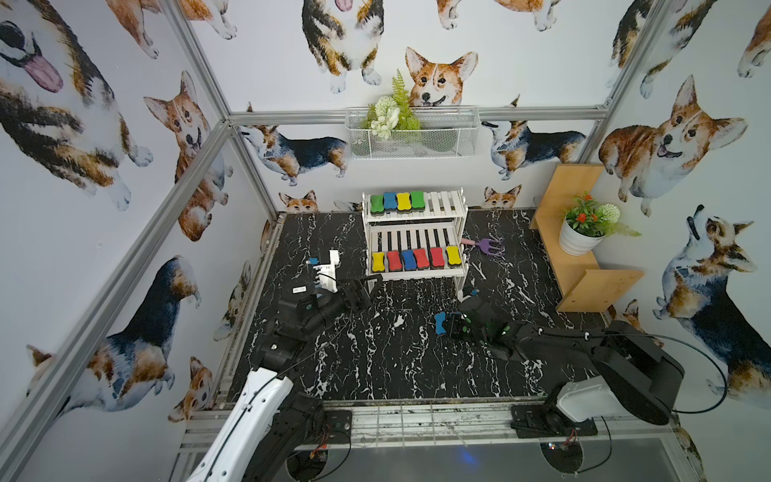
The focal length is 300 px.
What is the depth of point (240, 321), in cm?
99.1
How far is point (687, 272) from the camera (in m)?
0.72
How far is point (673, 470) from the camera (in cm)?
70.2
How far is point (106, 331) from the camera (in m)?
0.52
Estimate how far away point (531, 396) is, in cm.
80.5
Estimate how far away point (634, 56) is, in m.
0.83
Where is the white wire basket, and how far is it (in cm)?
(441, 127), 95.5 cm
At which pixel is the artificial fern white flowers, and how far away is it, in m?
(388, 114), 0.806 m
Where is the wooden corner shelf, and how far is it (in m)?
(583, 286), 0.831 m
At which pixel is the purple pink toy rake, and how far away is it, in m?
(486, 244), 1.131 m
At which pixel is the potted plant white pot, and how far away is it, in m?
(586, 222), 0.901 m
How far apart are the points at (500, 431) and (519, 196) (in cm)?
85.0
